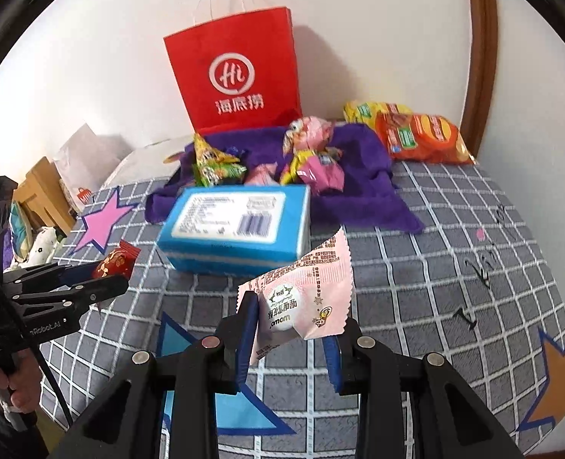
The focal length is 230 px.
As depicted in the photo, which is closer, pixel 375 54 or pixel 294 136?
pixel 294 136

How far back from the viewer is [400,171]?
334 mm

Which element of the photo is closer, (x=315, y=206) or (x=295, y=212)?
(x=295, y=212)

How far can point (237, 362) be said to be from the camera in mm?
67

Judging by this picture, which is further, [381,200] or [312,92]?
[312,92]

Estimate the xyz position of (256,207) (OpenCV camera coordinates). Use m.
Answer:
(-0.026, -0.022, 0.229)

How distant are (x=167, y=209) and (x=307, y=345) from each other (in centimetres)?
26.2

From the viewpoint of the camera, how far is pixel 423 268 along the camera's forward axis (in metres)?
0.218

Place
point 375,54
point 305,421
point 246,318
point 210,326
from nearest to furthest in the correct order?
point 246,318, point 305,421, point 210,326, point 375,54

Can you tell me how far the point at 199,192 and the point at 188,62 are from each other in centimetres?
28.2

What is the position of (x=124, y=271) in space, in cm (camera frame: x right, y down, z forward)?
(-13.6, 3.5, 16.6)

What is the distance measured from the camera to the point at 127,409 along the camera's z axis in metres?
0.038

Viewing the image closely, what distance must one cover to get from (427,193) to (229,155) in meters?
0.319

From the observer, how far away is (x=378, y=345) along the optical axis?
69mm

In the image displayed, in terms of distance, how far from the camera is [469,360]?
0.454 feet

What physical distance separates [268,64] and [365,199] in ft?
0.952

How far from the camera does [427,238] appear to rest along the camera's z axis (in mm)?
243

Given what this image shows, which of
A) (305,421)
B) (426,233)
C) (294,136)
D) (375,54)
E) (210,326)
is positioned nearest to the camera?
(305,421)

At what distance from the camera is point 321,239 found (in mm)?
267

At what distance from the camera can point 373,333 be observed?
185 mm

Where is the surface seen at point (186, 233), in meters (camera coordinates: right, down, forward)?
(-0.096, 0.003, 0.222)

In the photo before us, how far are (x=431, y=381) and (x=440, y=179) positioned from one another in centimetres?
36.6

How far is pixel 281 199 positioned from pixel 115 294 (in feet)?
0.588
